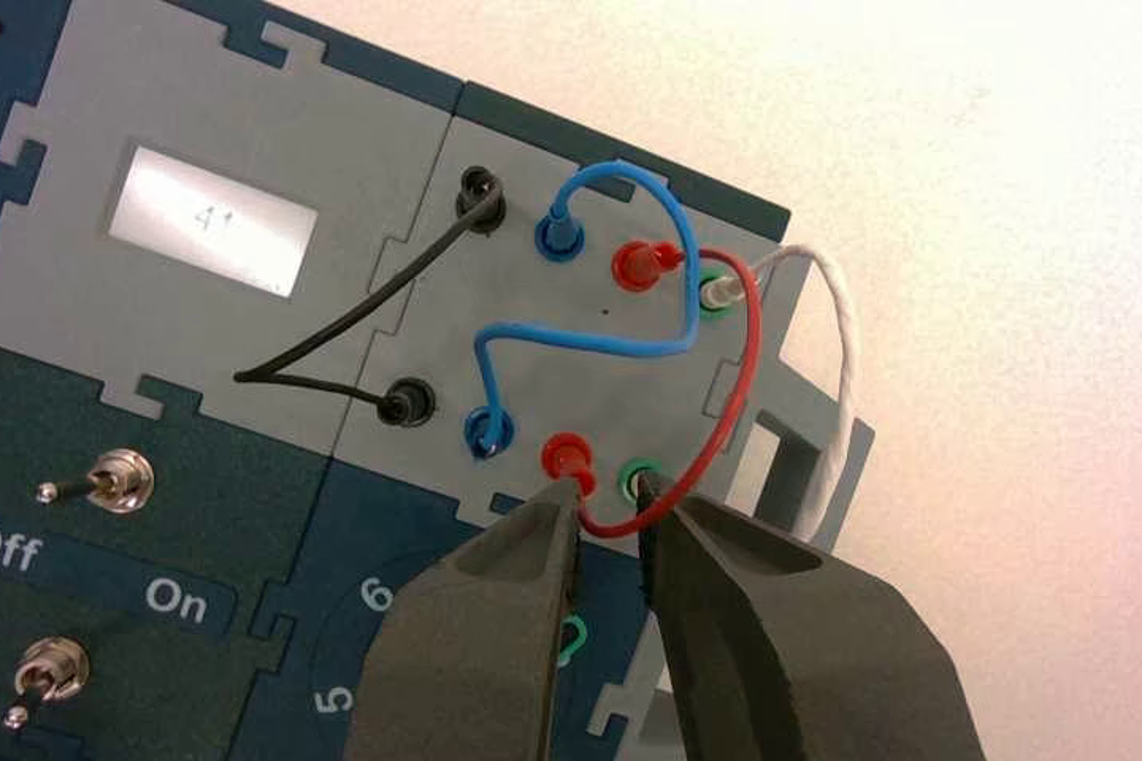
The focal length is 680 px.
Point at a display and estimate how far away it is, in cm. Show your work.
Location: (214, 219)
Opposite edges: (120, 189), (305, 256)
Size in pixels = √((305 − 120)² + (256 − 189)²) = 197 px
Actual size ≈ 5.2 cm
Depth = focal length × actual size / size in pixels = 680 × 5.2 / 197 = 17.9 cm
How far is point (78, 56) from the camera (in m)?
0.18
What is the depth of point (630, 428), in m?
0.20
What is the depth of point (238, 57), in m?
0.18
